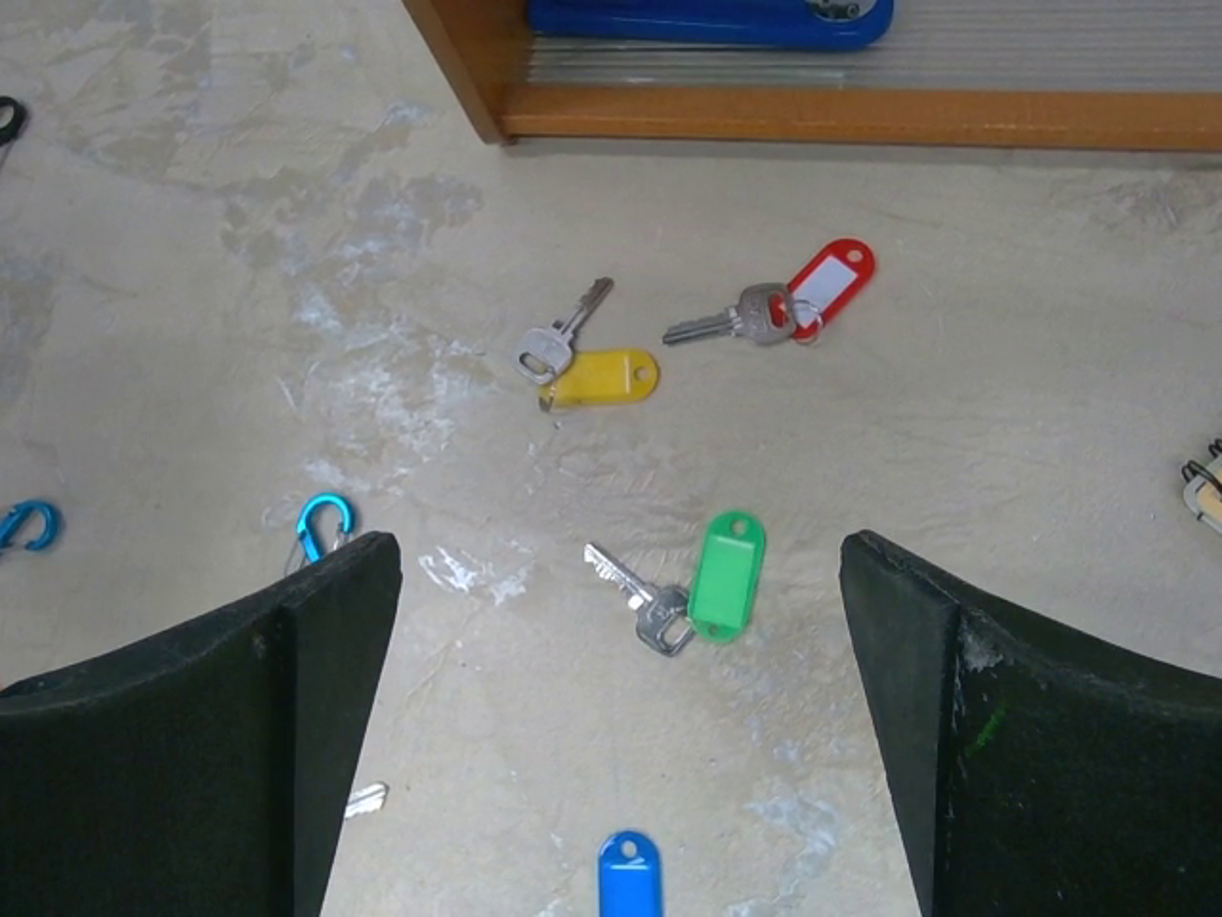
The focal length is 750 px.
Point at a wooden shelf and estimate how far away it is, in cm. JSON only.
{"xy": [802, 113], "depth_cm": 28.7}
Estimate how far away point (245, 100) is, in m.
0.360
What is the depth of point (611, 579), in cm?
28.8
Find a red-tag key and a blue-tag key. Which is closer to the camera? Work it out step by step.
Red-tag key: at (825, 287), depth ≈ 29.5 cm
Blue-tag key: at (631, 877), depth ≈ 26.4 cm
Comparison: 26.4 < 29.5
Answer: blue-tag key
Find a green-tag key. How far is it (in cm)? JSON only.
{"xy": [724, 575], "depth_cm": 27.8}
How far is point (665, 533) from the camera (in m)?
0.288
